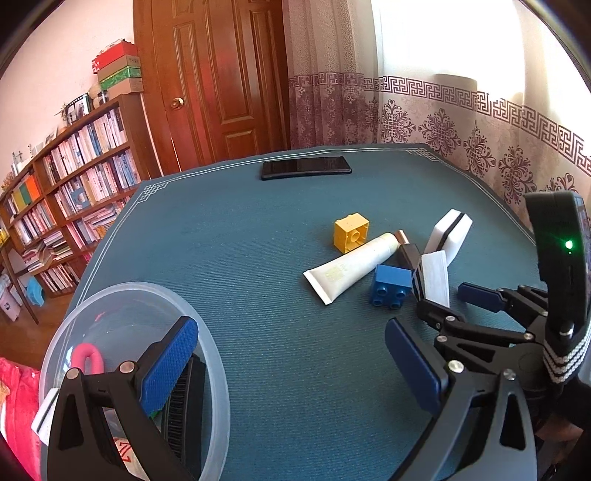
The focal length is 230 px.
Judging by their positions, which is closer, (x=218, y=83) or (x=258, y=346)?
(x=258, y=346)

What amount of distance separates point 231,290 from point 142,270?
13.7cm

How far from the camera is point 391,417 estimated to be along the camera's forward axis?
4.56 inches

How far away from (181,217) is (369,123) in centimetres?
67.6

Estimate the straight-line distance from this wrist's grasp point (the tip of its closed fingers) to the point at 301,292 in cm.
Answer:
7.6

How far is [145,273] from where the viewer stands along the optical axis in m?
0.24

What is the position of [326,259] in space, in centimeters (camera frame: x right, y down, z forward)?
(3.6, 0.7, 23.3)

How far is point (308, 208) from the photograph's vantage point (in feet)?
1.01

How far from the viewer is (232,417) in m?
0.13

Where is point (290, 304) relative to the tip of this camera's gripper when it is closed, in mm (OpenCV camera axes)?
(-1, 11, 67)

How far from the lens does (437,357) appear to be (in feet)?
0.22

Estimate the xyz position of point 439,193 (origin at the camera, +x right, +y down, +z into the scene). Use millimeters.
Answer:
(252, -101, 317)

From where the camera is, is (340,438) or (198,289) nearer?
(340,438)

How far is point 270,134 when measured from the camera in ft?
3.78

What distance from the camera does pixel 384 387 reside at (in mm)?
134

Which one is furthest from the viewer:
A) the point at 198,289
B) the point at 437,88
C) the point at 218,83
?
the point at 218,83

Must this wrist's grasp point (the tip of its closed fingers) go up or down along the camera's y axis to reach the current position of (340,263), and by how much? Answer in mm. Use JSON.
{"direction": "up", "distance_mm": 25}

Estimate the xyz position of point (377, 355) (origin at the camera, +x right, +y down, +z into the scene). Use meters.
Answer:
(0.066, 0.079, 0.154)

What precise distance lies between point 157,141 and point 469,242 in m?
1.41

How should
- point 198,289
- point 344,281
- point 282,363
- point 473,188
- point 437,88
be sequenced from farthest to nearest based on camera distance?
point 437,88 > point 473,188 > point 198,289 > point 344,281 > point 282,363

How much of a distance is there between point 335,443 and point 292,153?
509 mm

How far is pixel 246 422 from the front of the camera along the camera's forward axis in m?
0.12

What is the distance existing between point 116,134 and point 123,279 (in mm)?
1093

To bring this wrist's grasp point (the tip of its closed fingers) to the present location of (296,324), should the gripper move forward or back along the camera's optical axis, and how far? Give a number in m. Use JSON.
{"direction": "forward", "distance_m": 0.052}

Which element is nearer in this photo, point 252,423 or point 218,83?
point 252,423

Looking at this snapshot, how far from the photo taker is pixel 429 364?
0.07 meters

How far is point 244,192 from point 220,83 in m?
1.00
